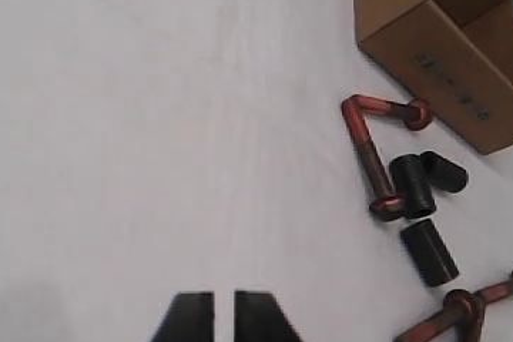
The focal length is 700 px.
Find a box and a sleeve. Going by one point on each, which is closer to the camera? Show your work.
Box: at (443, 60), depth ~ 46.1 cm
Sleeve: at (429, 252), depth ~ 38.3 cm
Compare the depths: 38.3 < 46.1
Closer to the camera: sleeve
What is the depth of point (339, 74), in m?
0.428
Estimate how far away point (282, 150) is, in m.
0.351
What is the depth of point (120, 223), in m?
0.259
